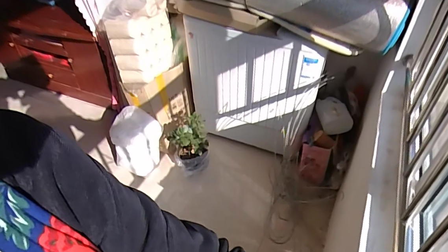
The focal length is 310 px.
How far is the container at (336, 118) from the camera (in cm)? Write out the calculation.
Edge pixels: (327, 97), (341, 133)
Actual size ≈ 21.7 cm
Size in the image = sqrt((341 - 327)^2 + (133 - 97)^2) = 39 px
Distance = focal length * actual size / size in the image = 310 * 21.7 / 39 = 172.5 cm
